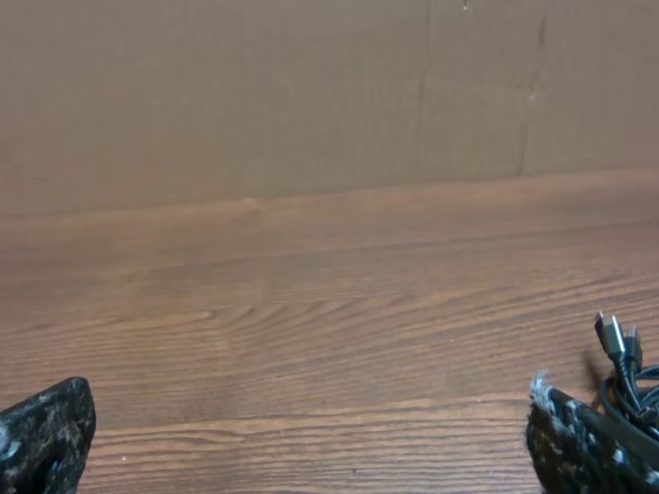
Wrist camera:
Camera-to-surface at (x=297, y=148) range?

59.3cm.

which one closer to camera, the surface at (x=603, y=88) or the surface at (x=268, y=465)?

The surface at (x=268, y=465).

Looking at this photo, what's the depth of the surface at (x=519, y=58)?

56.3cm.

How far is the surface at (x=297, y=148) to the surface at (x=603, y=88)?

40.9cm.

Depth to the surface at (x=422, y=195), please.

59.1cm.

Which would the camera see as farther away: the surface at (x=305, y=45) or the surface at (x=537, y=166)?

The surface at (x=537, y=166).

